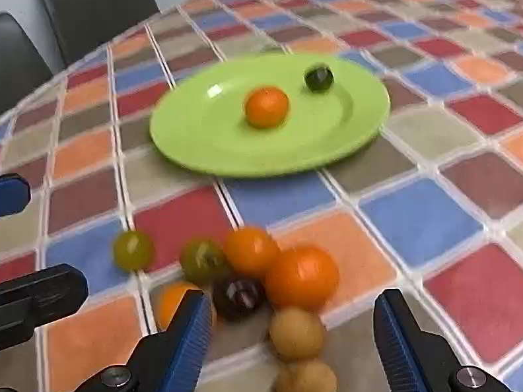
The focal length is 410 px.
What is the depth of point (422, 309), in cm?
21.4
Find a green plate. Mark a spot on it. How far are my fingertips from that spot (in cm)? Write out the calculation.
Where the fingertips would meet: at (296, 301), depth ≈ 12.9 cm
Green plate: at (200, 129), depth ≈ 36.6 cm
Forward = object depth − fingertip depth = 36.6 − 12.9 = 23.7 cm
Right of the fingertips ≈ -8.6 cm
Down from the fingertips ≈ -9.1 cm
Distance = √(forward² + right² + down²) = √(23.7² + (-8.6)² + (-9.1)²) = 26.8 cm
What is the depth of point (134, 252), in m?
0.24
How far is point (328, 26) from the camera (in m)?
0.57
